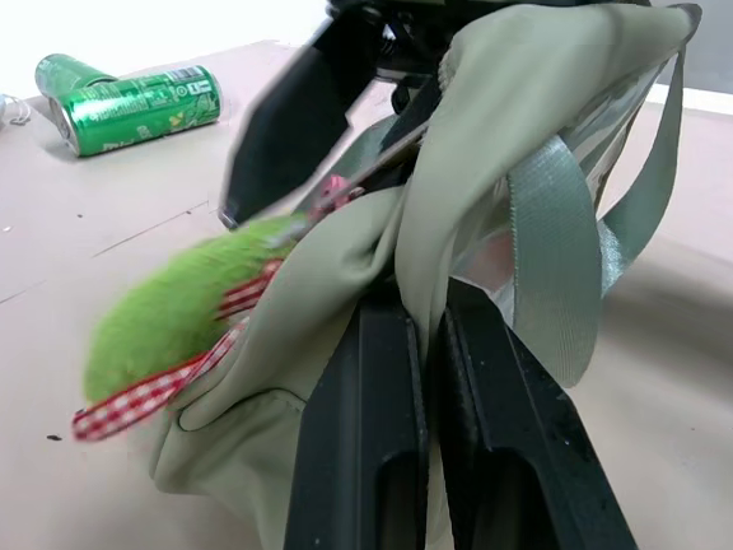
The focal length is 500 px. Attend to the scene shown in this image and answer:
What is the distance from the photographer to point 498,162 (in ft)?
0.276

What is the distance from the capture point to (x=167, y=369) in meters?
0.111

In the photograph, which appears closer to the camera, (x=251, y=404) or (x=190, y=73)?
(x=251, y=404)

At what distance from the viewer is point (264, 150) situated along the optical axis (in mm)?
139

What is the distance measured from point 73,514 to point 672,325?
0.895ft

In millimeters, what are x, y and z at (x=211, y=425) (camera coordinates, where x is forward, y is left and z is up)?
(109, 33, -33)

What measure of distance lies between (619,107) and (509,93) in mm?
46

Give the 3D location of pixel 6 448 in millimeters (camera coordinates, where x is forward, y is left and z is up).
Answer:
(194, 139, -67)

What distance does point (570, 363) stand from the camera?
0.409 feet

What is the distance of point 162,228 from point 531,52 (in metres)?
0.288

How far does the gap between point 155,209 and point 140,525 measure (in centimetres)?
23.5

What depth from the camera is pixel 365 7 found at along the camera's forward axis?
0.149 metres

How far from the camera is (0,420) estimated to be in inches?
8.07

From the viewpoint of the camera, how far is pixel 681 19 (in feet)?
0.376

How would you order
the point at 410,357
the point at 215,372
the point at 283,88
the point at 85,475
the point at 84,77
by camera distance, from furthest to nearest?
the point at 84,77, the point at 85,475, the point at 283,88, the point at 215,372, the point at 410,357

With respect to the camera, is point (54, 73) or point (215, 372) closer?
point (215, 372)

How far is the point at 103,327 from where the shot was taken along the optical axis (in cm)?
11.6

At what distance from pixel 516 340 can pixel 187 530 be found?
0.484ft

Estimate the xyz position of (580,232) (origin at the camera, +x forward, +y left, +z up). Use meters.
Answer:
(0.103, -0.045, 0.009)

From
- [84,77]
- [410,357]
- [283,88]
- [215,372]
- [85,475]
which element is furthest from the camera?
[84,77]

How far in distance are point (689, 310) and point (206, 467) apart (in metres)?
0.252

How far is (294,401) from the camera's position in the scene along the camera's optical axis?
10.0cm
